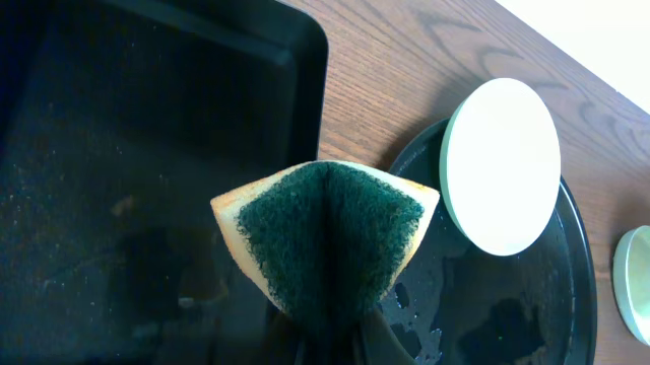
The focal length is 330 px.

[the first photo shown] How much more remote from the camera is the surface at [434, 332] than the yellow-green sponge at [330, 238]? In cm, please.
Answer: Approximately 23.3 centimetres.
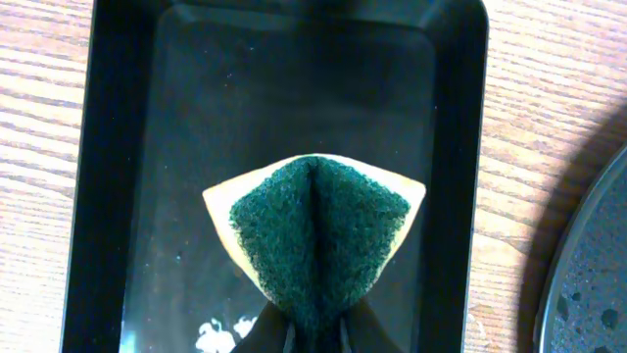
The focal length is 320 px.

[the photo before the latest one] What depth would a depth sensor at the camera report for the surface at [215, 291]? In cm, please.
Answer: Approximately 22.7 centimetres.
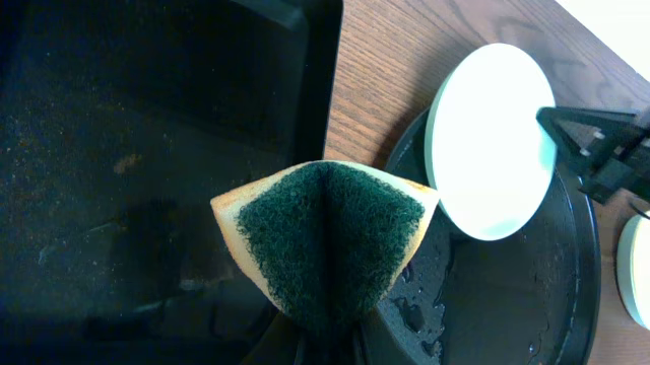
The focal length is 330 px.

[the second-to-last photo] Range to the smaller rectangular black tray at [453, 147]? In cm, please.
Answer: Approximately 17.5 centimetres.
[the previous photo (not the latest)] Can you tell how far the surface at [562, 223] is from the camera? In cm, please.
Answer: Approximately 20.2 centimetres.
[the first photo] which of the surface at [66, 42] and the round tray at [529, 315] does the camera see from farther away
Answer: The round tray at [529, 315].
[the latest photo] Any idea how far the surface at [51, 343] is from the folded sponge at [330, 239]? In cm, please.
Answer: Approximately 19.4 centimetres.
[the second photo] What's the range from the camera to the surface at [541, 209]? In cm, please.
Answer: Approximately 20.1 centimetres.
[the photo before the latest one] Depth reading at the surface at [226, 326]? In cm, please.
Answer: Approximately 18.6 centimetres.
